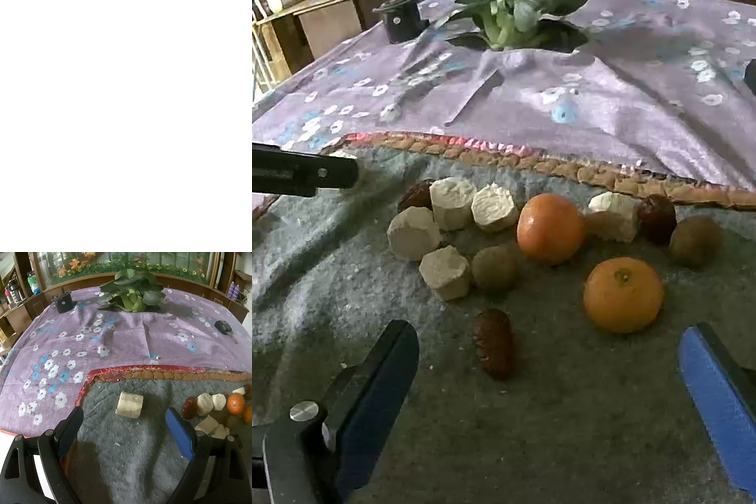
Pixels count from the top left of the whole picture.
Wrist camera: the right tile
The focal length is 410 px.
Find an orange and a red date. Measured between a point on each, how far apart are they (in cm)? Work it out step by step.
Orange: pixel (624, 295), depth: about 15.9 cm
Red date: pixel (497, 343), depth: about 16.4 cm
Difference across the image: about 5.6 cm
Depth difference = 16.4 - 15.9 = 0.5 cm
Straight-line distance = sqrt(difference across the image^2 + depth difference^2) = sqrt(5.6^2 + 0.5^2) = 5.6 cm
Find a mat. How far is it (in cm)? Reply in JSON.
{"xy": [538, 480], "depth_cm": 13.1}
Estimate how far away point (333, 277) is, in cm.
21.5
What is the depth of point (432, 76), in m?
0.414
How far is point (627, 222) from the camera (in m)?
0.197
